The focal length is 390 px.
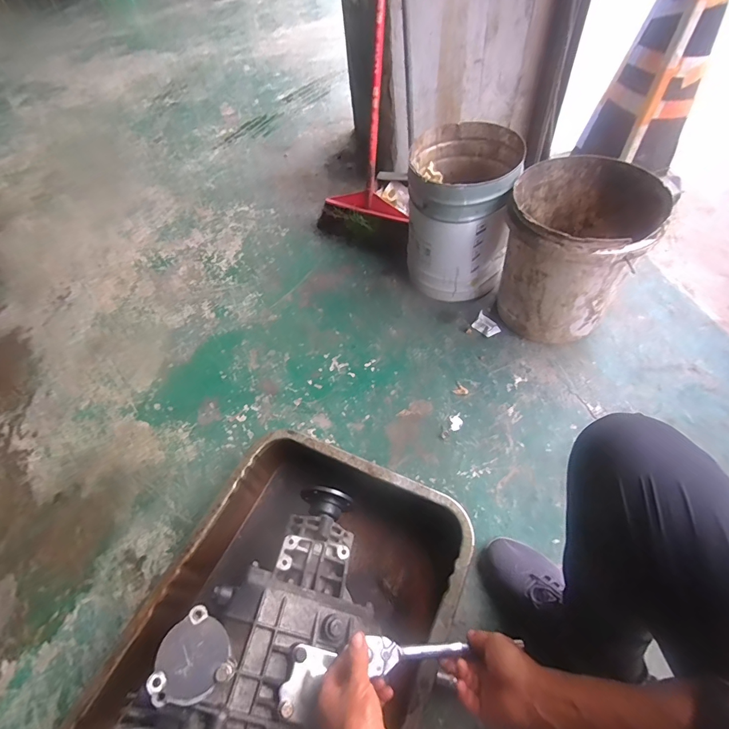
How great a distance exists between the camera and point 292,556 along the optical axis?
0.602 m

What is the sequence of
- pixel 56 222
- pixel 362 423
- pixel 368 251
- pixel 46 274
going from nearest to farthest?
pixel 362 423
pixel 368 251
pixel 46 274
pixel 56 222

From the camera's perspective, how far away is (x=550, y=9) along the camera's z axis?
98.5cm

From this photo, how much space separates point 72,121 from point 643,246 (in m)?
2.558

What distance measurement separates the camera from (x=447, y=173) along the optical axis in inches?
39.94

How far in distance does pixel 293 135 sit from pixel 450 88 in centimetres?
77.6

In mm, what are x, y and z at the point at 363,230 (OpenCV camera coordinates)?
(-3, -403, 1183)

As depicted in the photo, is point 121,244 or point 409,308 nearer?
point 409,308

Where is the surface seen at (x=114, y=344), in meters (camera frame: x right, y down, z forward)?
(-0.692, -0.056, 1.090)

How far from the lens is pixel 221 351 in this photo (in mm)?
1037

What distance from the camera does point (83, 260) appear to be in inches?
52.12

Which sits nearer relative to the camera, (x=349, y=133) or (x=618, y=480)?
(x=618, y=480)

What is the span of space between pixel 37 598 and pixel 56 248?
1.166m

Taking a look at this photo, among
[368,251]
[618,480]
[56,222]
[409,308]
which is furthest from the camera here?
[56,222]

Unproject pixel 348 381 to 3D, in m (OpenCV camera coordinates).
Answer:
(-0.039, 0.040, 0.944)

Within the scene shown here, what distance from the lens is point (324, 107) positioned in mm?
1793

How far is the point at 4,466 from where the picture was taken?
0.896 meters

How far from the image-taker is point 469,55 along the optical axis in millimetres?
1096

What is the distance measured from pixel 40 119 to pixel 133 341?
6.103 ft

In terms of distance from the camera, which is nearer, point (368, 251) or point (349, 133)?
point (368, 251)

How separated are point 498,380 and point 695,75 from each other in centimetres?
105.8

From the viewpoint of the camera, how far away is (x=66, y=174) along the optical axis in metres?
1.696

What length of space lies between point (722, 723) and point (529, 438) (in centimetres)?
56.2
